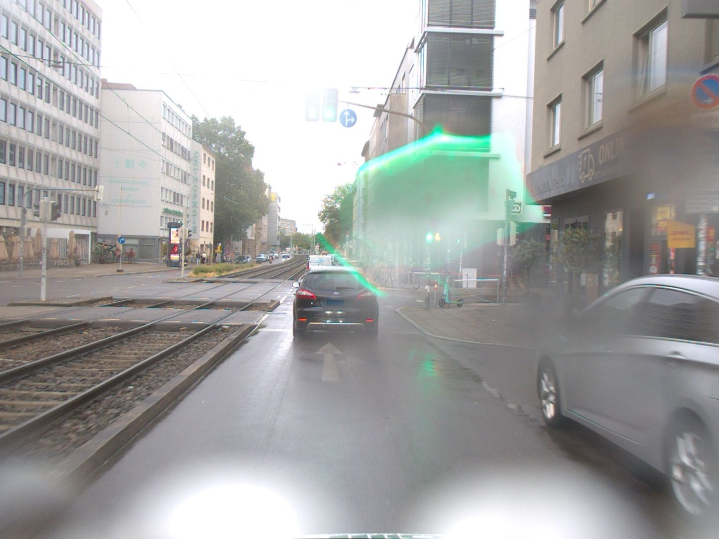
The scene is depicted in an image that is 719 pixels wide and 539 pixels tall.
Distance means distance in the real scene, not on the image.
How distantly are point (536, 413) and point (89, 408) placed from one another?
191 inches

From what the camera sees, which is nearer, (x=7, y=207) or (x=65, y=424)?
(x=65, y=424)

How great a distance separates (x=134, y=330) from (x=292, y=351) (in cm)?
497

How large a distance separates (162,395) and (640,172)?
37.5 feet

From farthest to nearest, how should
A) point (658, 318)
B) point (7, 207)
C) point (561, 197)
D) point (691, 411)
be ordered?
point (7, 207) > point (561, 197) > point (658, 318) > point (691, 411)

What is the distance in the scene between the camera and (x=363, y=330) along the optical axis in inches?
562

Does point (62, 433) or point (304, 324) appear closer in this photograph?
point (62, 433)

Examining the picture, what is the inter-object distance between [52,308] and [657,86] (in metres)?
17.6

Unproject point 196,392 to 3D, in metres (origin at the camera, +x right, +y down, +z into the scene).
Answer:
(-2.00, 1.43, 8.87)

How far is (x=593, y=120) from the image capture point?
19.0 m

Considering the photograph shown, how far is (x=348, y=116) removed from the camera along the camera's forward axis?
23.6 m

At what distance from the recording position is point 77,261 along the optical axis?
66.4 meters

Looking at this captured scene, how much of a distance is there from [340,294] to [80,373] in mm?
5292

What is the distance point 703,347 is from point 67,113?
78372 mm

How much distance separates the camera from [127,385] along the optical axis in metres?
9.72

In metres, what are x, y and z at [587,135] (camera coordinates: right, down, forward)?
(5.96, -3.33, 19.03)

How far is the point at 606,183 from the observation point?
17.8 meters

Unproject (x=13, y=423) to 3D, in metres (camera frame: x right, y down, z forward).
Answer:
(-3.57, 1.52, 7.43)

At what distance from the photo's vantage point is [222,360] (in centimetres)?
1146

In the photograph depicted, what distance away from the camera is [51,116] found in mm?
70044

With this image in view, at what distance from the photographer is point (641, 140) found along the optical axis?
590 inches

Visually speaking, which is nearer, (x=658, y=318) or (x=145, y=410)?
(x=658, y=318)

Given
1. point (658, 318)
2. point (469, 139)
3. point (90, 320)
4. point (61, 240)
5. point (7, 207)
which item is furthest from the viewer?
point (61, 240)
